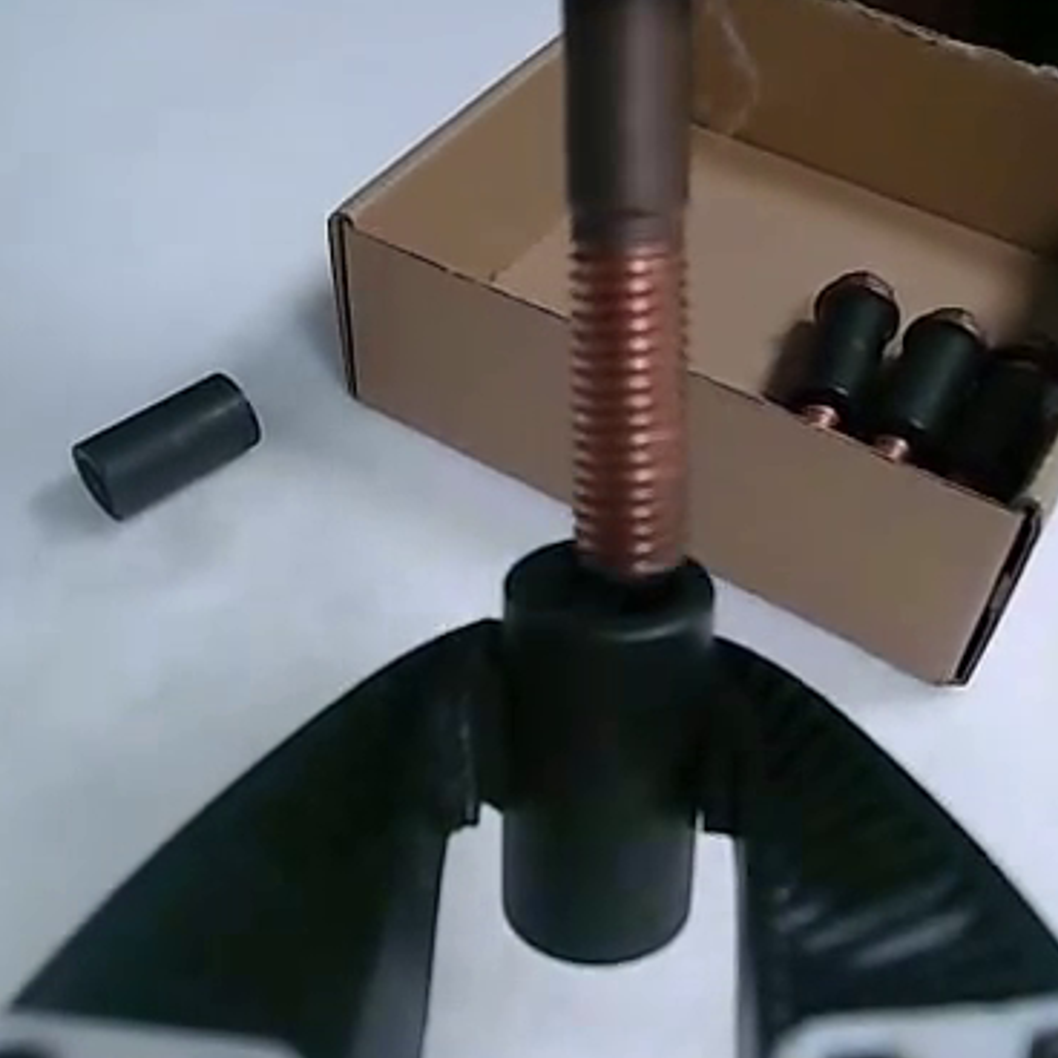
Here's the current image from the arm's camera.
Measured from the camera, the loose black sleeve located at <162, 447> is 269 mm away.
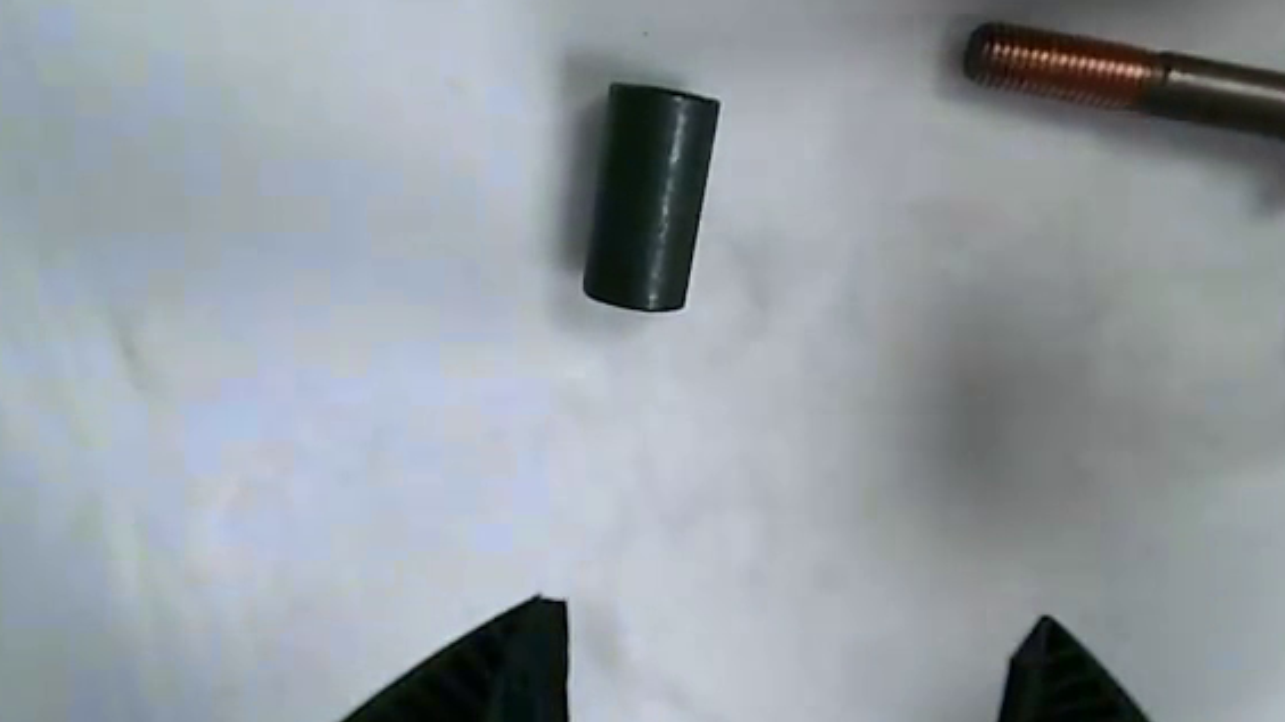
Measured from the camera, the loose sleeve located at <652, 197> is 163 mm away.
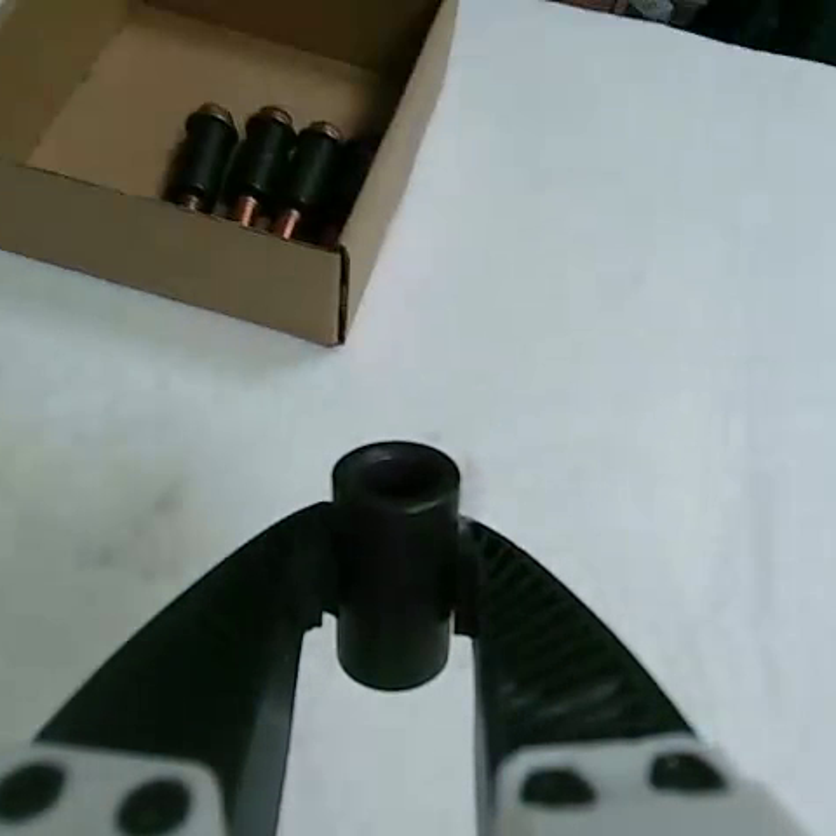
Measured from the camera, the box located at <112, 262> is 300 mm away.
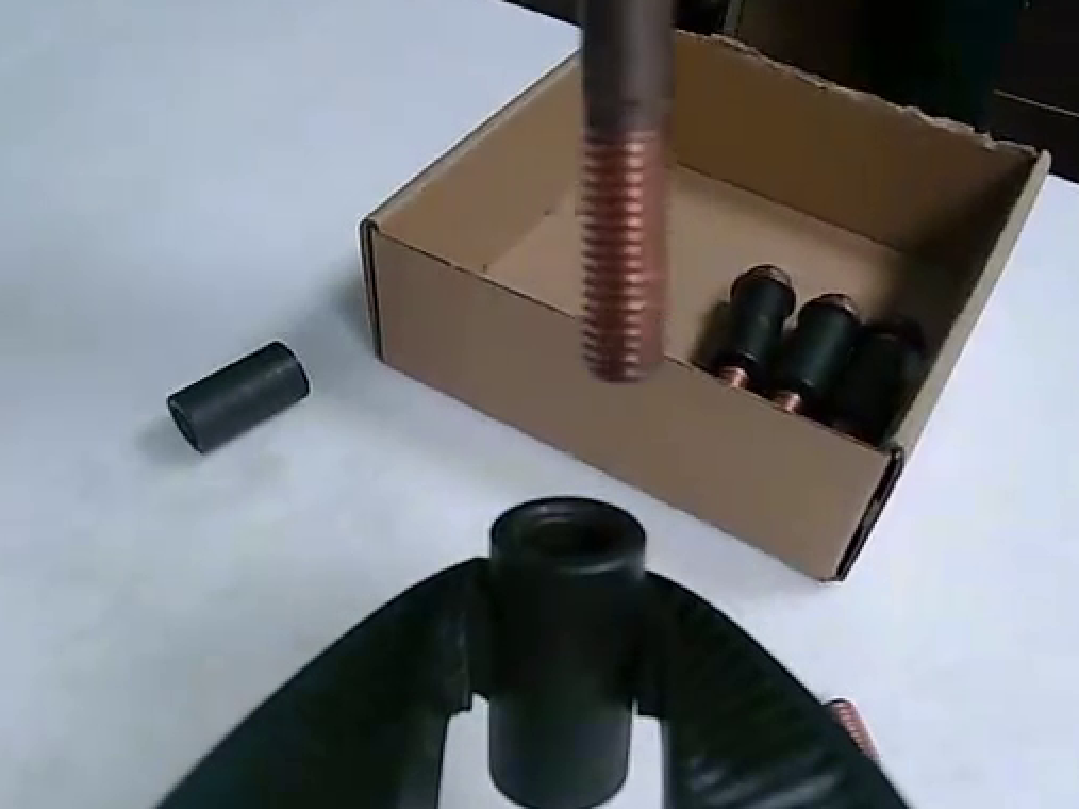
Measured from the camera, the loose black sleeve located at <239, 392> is 264 mm away.
